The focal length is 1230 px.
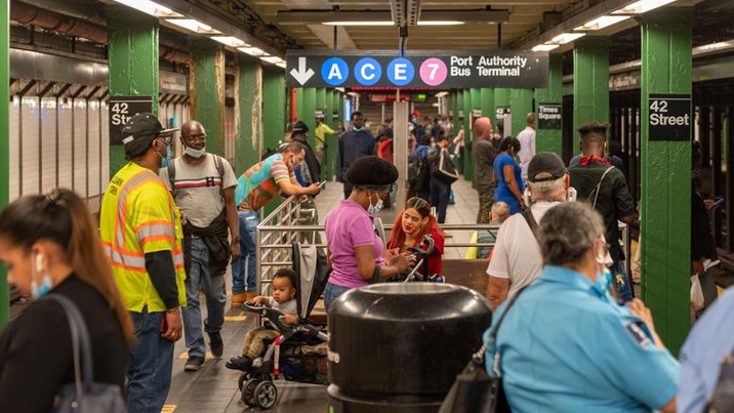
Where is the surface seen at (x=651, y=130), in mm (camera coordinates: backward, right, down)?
(-9273, 2148, -573)

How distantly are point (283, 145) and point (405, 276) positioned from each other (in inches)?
177

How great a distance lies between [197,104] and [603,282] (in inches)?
411

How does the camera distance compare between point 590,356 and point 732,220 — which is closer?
point 590,356

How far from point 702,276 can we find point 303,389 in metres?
3.21

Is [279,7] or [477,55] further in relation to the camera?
[279,7]

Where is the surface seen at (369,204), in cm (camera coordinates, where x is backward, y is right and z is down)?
(-672, 1, -1)

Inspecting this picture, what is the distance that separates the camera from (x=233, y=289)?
1195 centimetres

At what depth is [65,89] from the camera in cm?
1811

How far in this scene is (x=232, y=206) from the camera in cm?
879

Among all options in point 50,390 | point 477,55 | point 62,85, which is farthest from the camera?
point 62,85

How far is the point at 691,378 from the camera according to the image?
8.94 feet

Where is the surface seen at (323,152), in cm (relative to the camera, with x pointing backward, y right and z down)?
(-2939, -103, -129)

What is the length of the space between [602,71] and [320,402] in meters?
6.46

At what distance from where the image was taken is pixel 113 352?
10.7ft

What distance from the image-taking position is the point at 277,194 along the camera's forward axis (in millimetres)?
11199

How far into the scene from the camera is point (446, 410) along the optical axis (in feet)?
12.0

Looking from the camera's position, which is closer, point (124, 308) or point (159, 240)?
point (124, 308)

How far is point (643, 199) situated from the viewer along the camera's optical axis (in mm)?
9512

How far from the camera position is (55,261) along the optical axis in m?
3.31

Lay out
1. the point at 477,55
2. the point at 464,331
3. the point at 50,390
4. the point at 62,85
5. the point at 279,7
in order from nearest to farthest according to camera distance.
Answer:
1. the point at 50,390
2. the point at 464,331
3. the point at 477,55
4. the point at 279,7
5. the point at 62,85

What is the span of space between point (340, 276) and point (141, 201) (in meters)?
1.37

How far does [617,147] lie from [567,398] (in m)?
11.3
